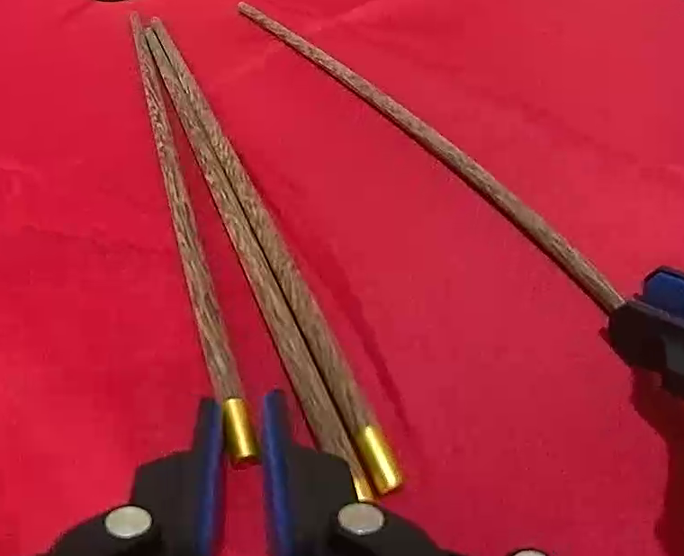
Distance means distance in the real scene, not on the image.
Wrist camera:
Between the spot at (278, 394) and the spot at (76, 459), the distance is 5.5 centimetres.
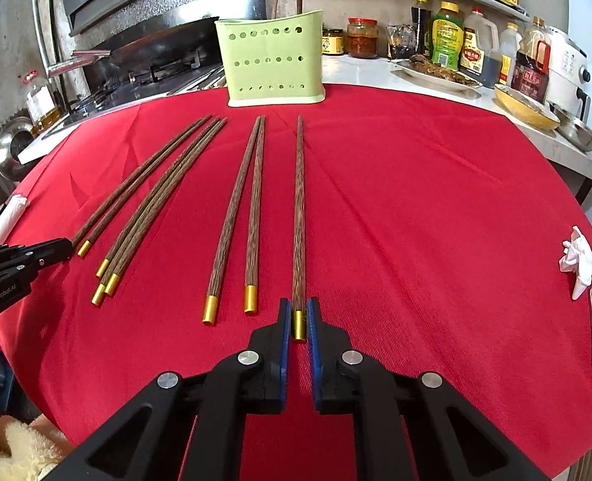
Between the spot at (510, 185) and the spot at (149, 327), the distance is 33.0 centimetres.
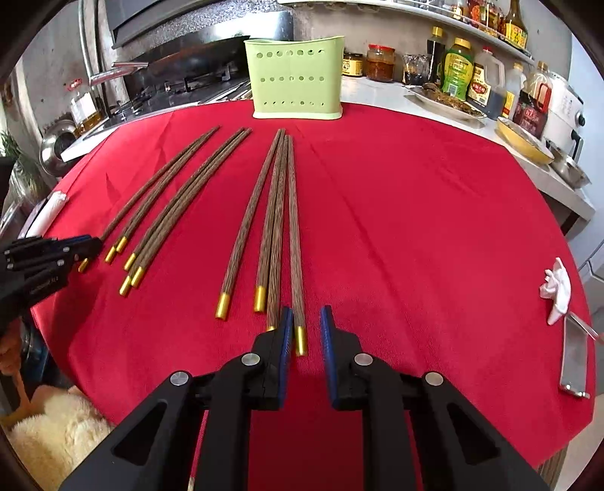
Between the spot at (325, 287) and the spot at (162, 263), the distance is 12.7 centimetres.
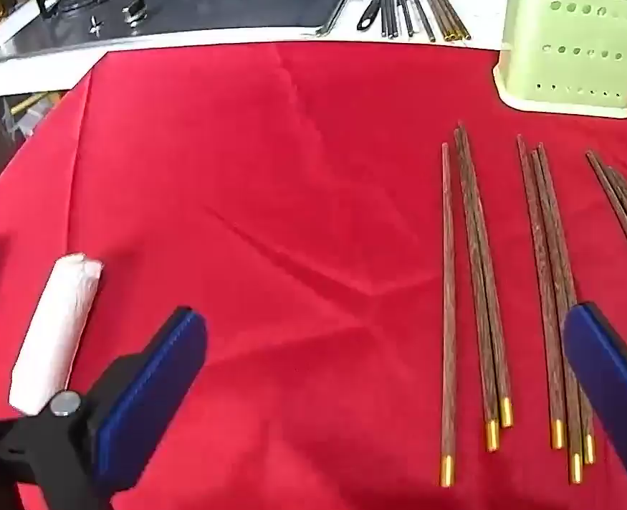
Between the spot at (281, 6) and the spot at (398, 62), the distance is 22.9 centimetres.
